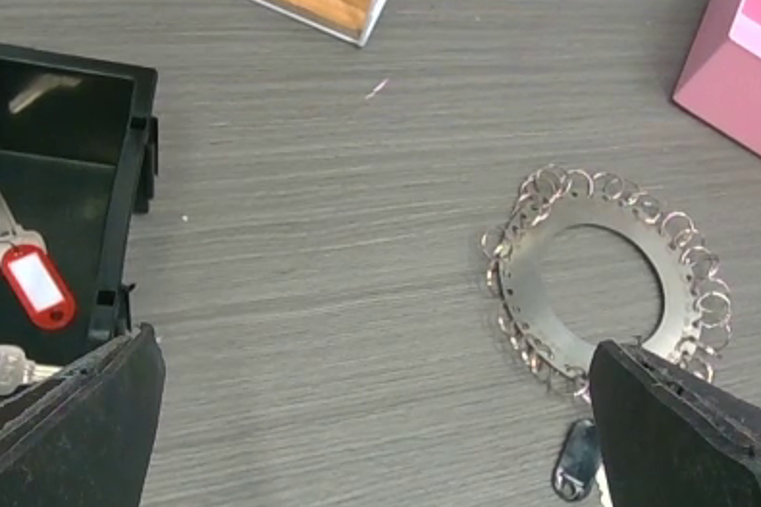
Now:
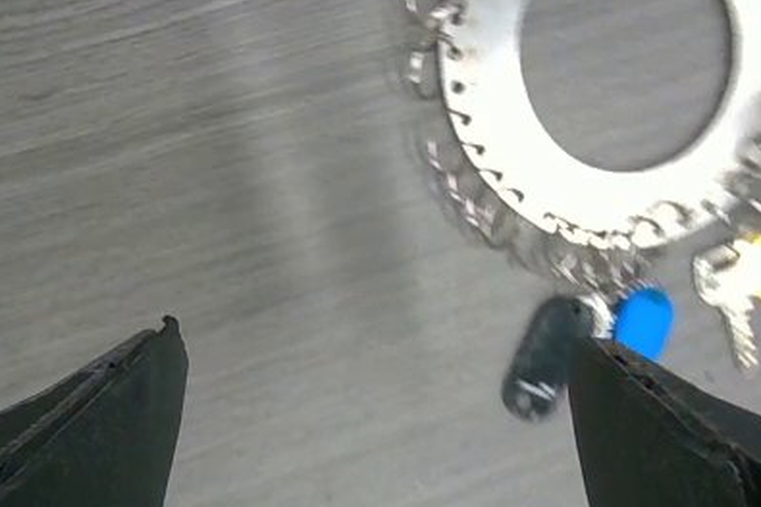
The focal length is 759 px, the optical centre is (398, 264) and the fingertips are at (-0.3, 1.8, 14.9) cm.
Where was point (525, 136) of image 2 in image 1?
[551, 323]
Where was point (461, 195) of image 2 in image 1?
[517, 350]
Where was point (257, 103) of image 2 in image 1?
[399, 289]
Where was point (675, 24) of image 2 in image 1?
[626, 275]
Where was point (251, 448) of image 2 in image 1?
[388, 497]
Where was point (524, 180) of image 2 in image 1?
[553, 345]
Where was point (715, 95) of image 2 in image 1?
[657, 314]
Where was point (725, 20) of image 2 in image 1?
[654, 275]
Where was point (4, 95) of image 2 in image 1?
[266, 269]
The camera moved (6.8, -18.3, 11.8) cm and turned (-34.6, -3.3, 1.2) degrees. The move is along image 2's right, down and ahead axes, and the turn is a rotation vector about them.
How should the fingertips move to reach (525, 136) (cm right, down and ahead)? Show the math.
In image 1: (551, 323)
Lens distortion: small
Without the rotation = (551, 323) rotated by (34.6, 3.3, -1.2) degrees = (622, -185)
Parallax in y = -185 − 136 = -321 px
Pixels from centre = -185 − 264 = -449 px
Depth = (focal length × move down − pixels from centre × move ahead) / parallax = (759 × (-18.3) − (-449) × 11.8) / (-321) = (-13889.7 − (-5298.2)) / (-321) = -8591.5 / (-321) = 26.8 cm
Right of the camera = (x − centre x) × depth / focal length = (525 − 398) × 26.8 / 759 = 4.5 cm
Down from the camera = (y − centre y) × depth / focal length = (136 − 264) × 26.8 / 759 = -4.5 cm
Offset = (right, down, depth) − fingertips = (4.5, -4.5, 26.8) − (-0.3, 1.8, 14.9) = (4.8, -6.3, 11.9) cm
Is that point where the fingertips would close? no
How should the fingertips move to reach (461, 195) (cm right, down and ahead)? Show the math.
In image 1: (517, 350)
Lens distortion: small
Without the rotation = (517, 350) rotated by (34.6, 3.3, -1.2) degrees = (579, -148)
Parallax in y = -148 − 195 = -343 px
Pixels from centre = -148 − 264 = -412 px
Depth = (focal length × move down − pixels from centre × move ahead) / parallax = (759 × (-18.3) − (-412) × 11.8) / (-343) = (-13889.7 − (-4861.6)) / (-343) = -9028.1 / (-343) = 26.3 cm
Right of the camera = (x − centre x) × depth / focal length = (461 − 398) × 26.3 / 759 = 2.2 cm
Down from the camera = (y − centre y) × depth / focal length = (195 − 264) × 26.3 / 759 = -2.4 cm
Offset = (right, down, depth) − fingertips = (2.2, -2.4, 26.3) − (-0.3, 1.8, 14.9) = (2.5, -4.2, 11.4) cm
Is that point where the fingertips would close? no
